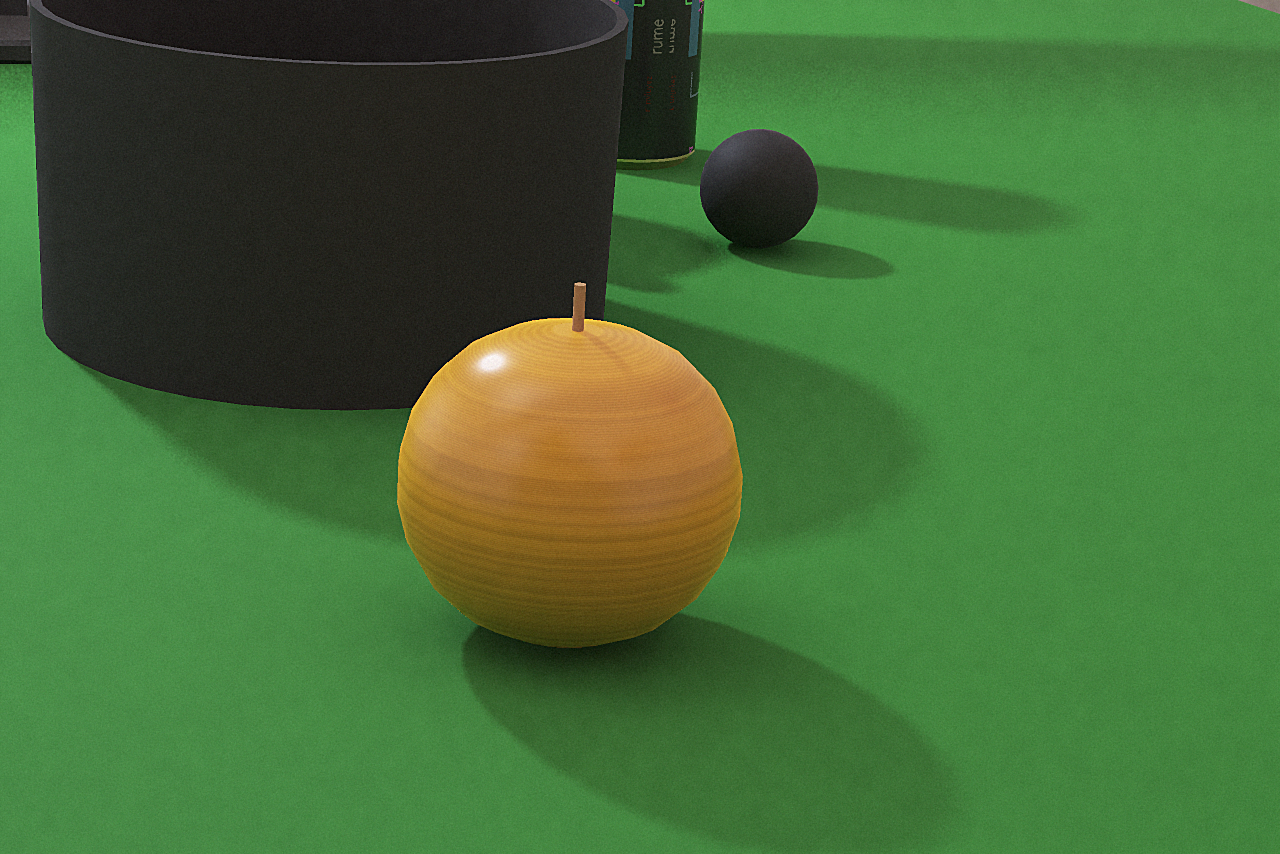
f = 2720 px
the ball near column 759, row 188 distance to camera	893 millimetres
the point at column 33, row 216 depth (from camera)	902 millimetres
the point at column 534, row 317 range from camera	754 millimetres
depth reading for the point at column 239, row 309	724 millimetres
the point at column 167, row 308 depth value	731 millimetres
nearer of the point at column 6, row 182 and the point at column 363, row 496	the point at column 363, row 496
measured distance the ball near column 759, row 188 to the point at column 6, row 182	263 millimetres
